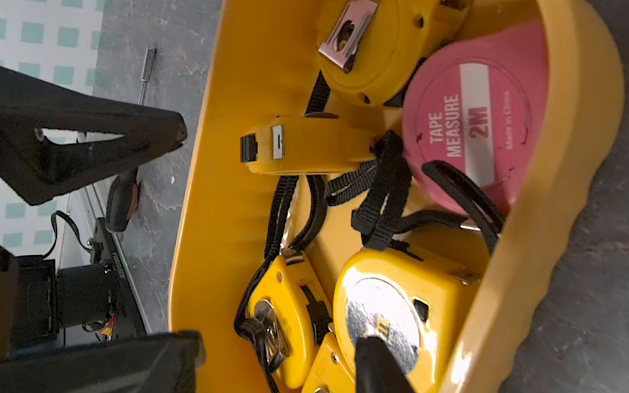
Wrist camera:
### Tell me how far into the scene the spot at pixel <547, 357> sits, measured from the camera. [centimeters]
17.6 centimeters

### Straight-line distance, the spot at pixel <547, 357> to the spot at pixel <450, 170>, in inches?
2.7 inches

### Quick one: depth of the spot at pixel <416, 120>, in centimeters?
17.9 centimeters

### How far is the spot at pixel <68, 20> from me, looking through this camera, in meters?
0.631 meters

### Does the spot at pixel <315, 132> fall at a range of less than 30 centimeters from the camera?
yes

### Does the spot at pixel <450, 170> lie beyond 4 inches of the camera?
yes

